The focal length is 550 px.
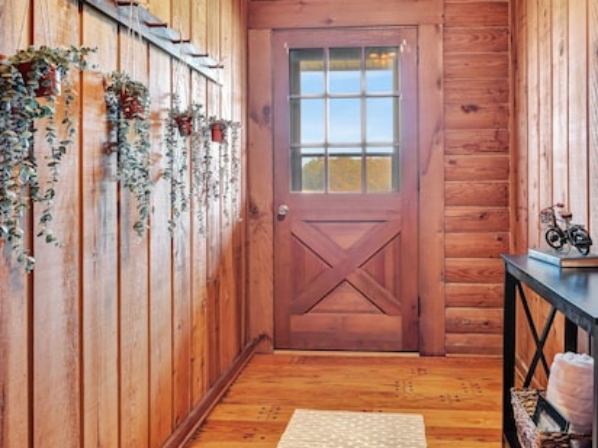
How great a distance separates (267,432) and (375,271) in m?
1.40

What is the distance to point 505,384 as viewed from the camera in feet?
7.00

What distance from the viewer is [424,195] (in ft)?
11.4

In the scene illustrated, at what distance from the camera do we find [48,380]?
144cm

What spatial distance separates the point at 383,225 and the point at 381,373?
0.92 m

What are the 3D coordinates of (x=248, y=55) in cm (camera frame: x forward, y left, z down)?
(357, 32, -109)

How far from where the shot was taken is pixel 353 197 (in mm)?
3529

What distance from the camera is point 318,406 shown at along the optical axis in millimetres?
2728

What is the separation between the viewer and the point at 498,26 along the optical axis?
338 cm

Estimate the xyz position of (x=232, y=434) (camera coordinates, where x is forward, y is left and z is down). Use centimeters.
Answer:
(246, 28, 91)

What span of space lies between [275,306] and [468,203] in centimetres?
141

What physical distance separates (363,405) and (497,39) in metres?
2.35

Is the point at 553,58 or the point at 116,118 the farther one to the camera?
the point at 553,58

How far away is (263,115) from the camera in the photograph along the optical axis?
3583mm

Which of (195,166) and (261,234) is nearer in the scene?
(195,166)

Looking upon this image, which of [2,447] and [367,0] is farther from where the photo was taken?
[367,0]

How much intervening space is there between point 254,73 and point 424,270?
168 centimetres

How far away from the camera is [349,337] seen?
142 inches

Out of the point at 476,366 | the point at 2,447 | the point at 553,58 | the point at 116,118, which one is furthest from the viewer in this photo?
the point at 476,366

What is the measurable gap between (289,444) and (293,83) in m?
2.23

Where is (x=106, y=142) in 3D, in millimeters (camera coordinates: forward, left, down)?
(1683, 570, -243)

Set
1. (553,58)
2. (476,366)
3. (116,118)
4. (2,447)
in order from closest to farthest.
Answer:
(2,447)
(116,118)
(553,58)
(476,366)

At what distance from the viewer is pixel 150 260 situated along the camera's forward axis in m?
2.05
